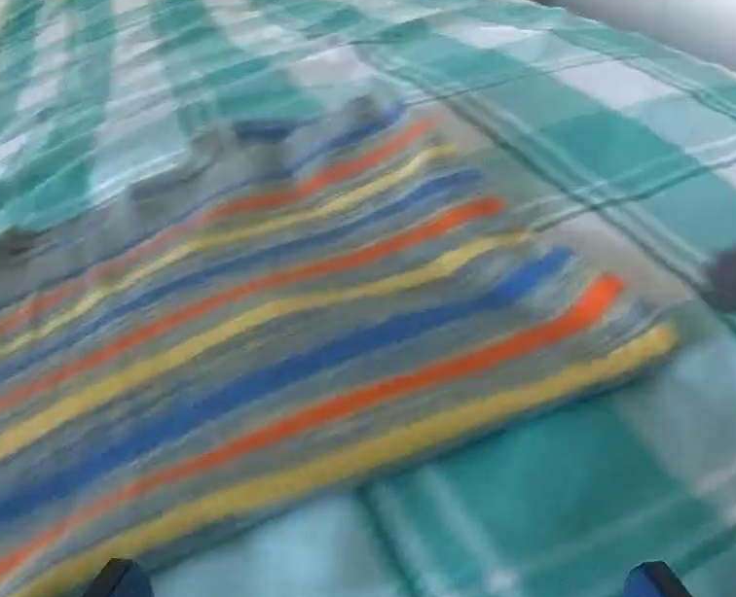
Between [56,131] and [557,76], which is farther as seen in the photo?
[56,131]

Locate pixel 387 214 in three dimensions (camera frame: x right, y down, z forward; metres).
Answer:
(0.010, -0.041, 0.293)

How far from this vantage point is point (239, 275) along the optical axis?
0.27m

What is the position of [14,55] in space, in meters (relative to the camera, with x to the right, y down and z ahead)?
(-0.722, -0.535, 1.019)

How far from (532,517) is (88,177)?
364 mm

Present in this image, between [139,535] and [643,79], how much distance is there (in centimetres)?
46.5

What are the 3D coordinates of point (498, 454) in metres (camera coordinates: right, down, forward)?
(0.043, 0.050, 0.188)

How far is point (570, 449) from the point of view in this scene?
18.5cm

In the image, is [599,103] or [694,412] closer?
[694,412]

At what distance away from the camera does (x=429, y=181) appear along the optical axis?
0.31 metres

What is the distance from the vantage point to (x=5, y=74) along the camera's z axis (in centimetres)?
97.2

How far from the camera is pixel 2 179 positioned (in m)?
0.41

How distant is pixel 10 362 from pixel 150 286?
7.8 cm

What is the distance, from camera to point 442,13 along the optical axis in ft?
2.16

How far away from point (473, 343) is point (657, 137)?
0.23 meters

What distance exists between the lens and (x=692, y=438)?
0.583ft

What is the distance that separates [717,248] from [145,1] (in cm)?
117.0

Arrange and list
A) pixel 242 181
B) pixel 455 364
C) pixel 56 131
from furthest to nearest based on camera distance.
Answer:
pixel 56 131, pixel 242 181, pixel 455 364

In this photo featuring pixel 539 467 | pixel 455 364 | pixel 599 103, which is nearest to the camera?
pixel 539 467

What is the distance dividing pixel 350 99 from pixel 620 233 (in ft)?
0.70

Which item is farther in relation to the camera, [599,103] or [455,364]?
[599,103]

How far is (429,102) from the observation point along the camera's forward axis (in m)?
0.41

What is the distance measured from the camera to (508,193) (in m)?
0.31
